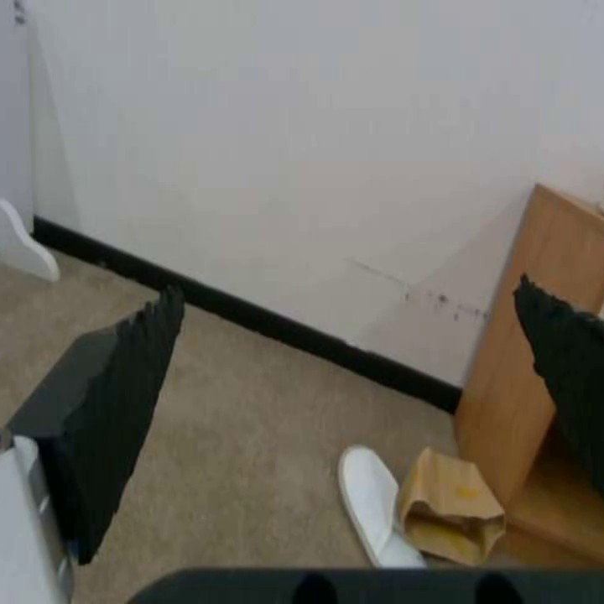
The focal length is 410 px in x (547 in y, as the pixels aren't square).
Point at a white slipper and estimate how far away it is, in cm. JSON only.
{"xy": [367, 483], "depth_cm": 68.8}
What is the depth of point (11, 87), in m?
0.84
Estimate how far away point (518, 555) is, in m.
0.70
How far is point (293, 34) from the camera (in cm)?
79.0
